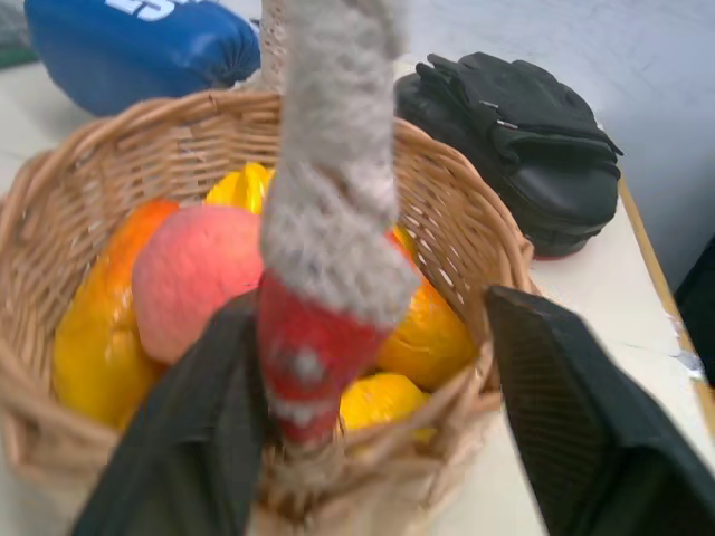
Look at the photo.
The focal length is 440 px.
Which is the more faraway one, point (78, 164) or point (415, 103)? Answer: point (415, 103)
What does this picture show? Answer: A wicker basket of colourful fruit, which may be artificial, sits on a pale table with a black zippered case and a blue item behind it, while two dark gripper fingers reach in from the bottom.
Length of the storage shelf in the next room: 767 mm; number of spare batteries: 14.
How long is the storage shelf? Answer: 767 mm
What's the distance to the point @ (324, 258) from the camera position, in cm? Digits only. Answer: 5.8
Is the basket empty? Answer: No, there are several fruit-like items in it.
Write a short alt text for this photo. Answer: A woven basket of yellow, orange and pink fruit with a gripper in front of it.
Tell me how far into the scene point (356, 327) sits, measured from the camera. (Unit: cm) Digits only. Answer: 6.0
